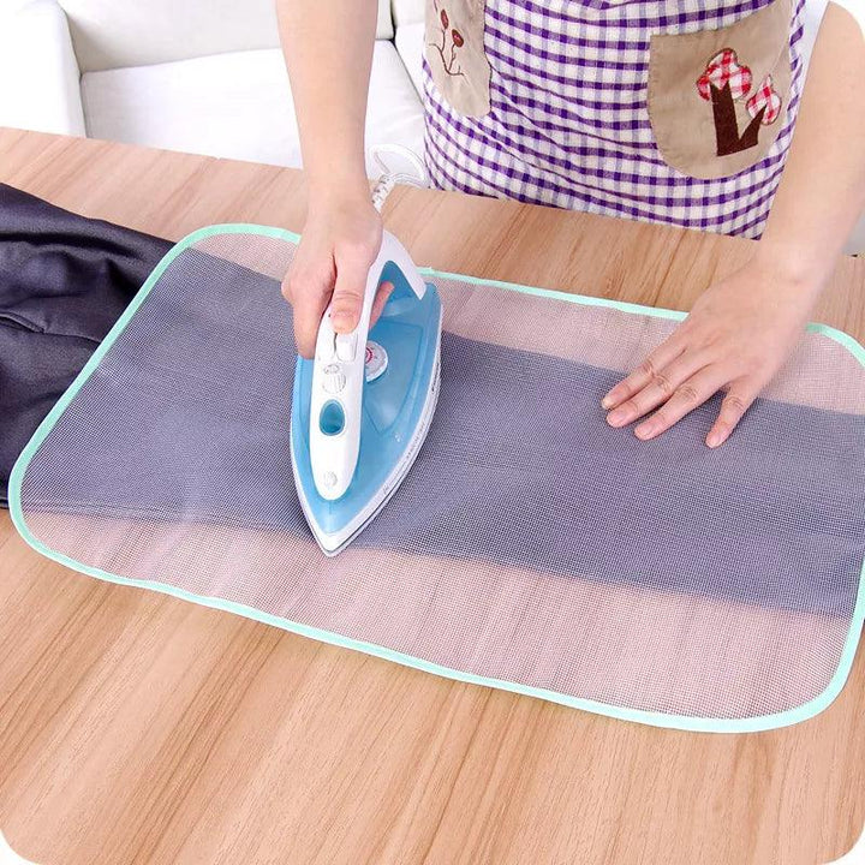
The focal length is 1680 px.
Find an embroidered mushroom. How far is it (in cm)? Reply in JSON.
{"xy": [725, 99], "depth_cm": 148.7}
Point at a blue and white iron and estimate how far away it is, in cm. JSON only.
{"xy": [365, 403], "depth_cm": 132.1}
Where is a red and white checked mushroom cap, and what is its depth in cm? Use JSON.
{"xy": [725, 75], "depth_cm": 147.2}
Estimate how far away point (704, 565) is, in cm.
124.9
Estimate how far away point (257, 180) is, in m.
1.583
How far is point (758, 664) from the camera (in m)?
1.202
